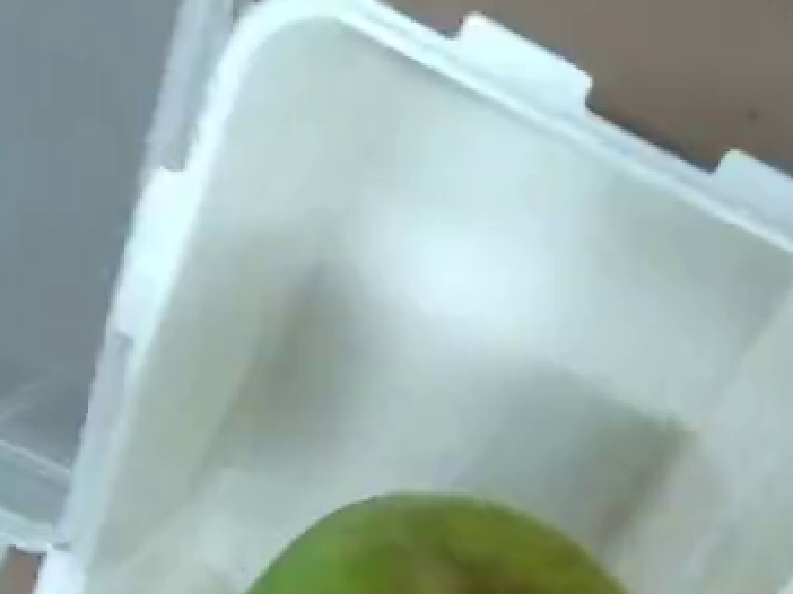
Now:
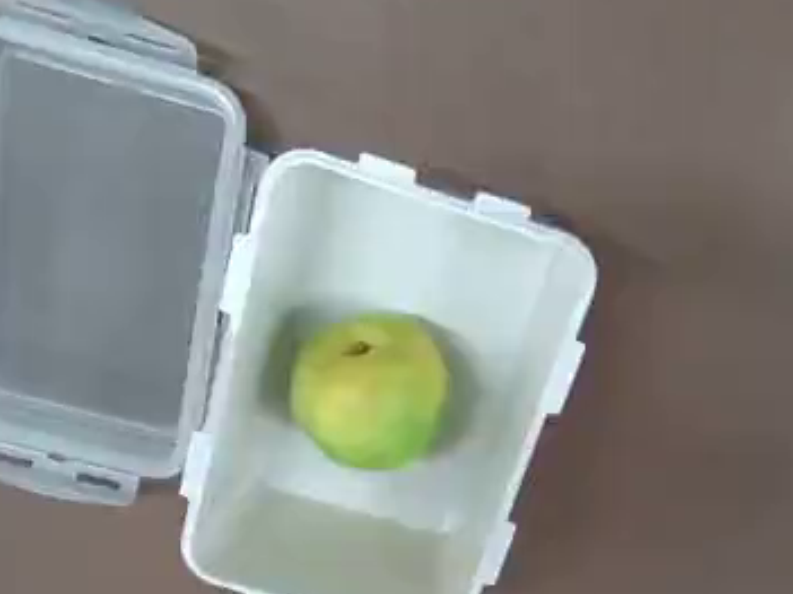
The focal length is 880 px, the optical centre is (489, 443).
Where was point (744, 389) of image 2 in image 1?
out of view
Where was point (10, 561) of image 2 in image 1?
out of view
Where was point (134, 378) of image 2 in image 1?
[18, 376]
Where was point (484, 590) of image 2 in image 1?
out of view
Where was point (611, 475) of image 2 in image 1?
out of view
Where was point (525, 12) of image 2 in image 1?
out of view
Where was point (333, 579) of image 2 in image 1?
out of view
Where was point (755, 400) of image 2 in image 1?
out of view
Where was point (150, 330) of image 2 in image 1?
[47, 303]
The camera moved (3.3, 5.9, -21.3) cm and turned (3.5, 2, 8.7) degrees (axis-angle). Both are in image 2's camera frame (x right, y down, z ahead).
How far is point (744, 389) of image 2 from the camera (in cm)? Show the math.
In image 1: out of view, so can't triangulate
Estimated depth ≈ 50.7 cm
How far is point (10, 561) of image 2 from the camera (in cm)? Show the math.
In image 1: out of view, so can't triangulate
Estimated depth ≈ 55.2 cm
